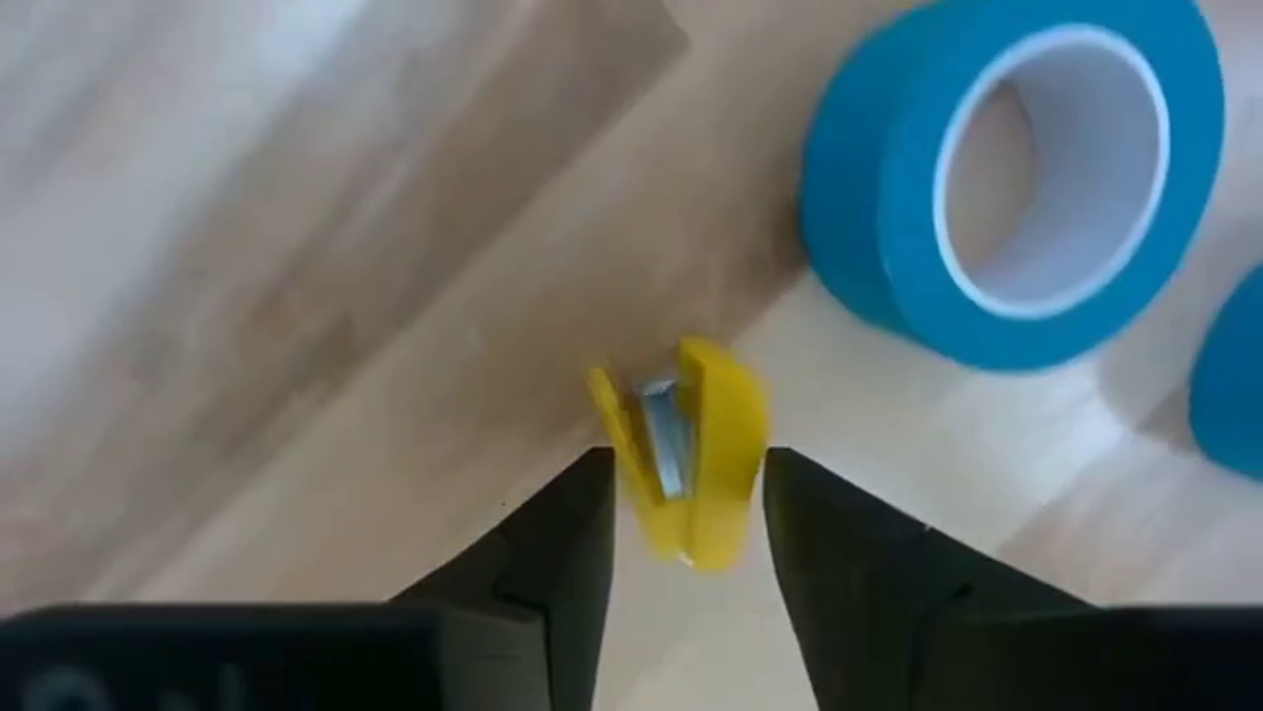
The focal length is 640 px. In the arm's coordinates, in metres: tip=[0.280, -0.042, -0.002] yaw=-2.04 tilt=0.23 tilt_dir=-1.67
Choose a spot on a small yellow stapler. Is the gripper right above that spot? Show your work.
Small yellow stapler: pixel (685, 425)
Spot straight below the gripper: (694, 473)
Gap right in the image ≈ -0.003 m
Gap up in the image ≈ 0.010 m
Image right, in the arm's axes = (cos(yaw), sin(yaw)) = (cos(-2.04), sin(-2.04)) = (-0.452, -0.892)
Image up, in the arm's axes = (-sin(yaw), cos(yaw)) = (0.892, -0.452)
Move = gap right × image right + gap up × image up = -0.003 × (-0.452, -0.892) + 0.010 × (0.892, -0.452) = (0.010, -0.002) m
New position = tip + move = (0.280, -0.042) + (0.010, -0.002) = (0.290, -0.044) m
Distance to move = √(0.010² + (-0.002)²) = 0.010 m
Lined up (within 0.02 m)? 0.010 < 0.02, so yes
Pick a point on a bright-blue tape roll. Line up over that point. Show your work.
Bright-blue tape roll: pixel (1108, 62)
Spot straight below the gripper: (694, 473)
Gap right in the image ≈ 0.059 m
Gap up in the image ≈ 0.065 m
Image right, in the arm's axes = (cos(yaw), sin(yaw)) = (cos(-2.04), sin(-2.04)) = (-0.452, -0.892)
Image up, in the arm's axes = (-sin(yaw), cos(yaw)) = (0.892, -0.452)
Move = gap right × image right + gap up × image up = 0.059 × (-0.452, -0.892) + 0.065 × (0.892, -0.452) = (0.031, -0.082) m
New position = tip + move = (0.280, -0.042) + (0.031, -0.082) = (0.311, -0.124) m
Distance to move = √(0.031² + (-0.082)²) = 0.088 m
Lined up before moving (within 0.02 m)? 0.088 ≥ 0.02, so no
